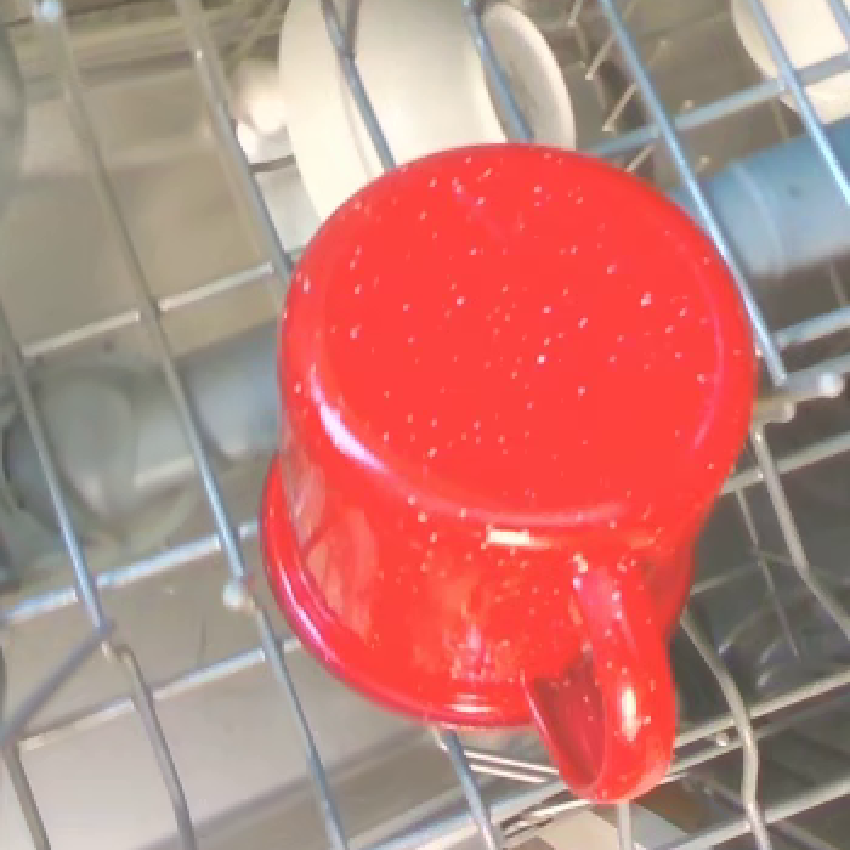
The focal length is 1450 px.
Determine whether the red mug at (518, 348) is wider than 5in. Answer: nope
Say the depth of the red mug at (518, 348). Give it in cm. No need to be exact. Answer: 23
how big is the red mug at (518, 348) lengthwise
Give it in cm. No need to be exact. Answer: 11
